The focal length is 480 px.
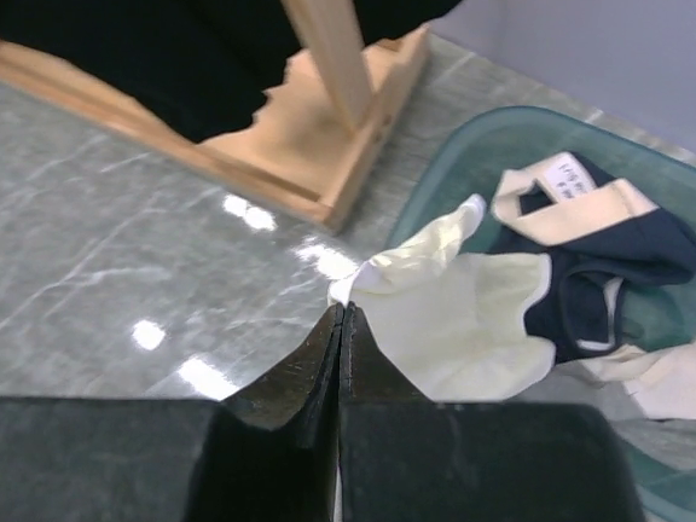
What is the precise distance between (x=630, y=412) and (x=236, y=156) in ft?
1.51

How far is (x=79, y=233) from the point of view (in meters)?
0.57

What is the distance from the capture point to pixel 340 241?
1.669 ft

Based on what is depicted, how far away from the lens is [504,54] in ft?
1.63

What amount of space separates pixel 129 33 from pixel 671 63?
0.42 metres

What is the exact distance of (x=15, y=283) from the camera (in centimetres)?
57.8

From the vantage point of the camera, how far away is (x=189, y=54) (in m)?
0.36

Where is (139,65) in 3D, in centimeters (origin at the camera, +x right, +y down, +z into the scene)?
(-15.1, -14.2, 34.6)

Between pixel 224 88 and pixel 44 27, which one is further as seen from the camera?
pixel 224 88

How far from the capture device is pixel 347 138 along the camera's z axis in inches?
20.56

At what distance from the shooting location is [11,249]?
0.59 metres

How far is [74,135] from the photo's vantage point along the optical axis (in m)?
0.60

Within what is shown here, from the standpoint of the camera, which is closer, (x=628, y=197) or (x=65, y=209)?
(x=628, y=197)

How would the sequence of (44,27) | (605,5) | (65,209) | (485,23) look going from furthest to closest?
1. (65,209)
2. (485,23)
3. (605,5)
4. (44,27)

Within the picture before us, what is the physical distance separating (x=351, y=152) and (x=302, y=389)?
406mm

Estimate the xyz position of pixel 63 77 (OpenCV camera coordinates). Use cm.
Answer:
(-36.4, -23.4, 61.0)

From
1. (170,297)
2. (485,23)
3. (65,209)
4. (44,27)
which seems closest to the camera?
(44,27)

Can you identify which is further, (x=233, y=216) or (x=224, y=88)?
(x=233, y=216)

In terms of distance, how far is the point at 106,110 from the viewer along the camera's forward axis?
54.0cm

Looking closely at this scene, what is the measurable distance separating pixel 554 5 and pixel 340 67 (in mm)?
200

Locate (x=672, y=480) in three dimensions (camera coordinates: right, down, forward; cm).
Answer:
(25.6, 17.3, 36.5)

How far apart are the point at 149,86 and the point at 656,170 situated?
1.360 feet

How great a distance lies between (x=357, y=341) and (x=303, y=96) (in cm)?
48.3
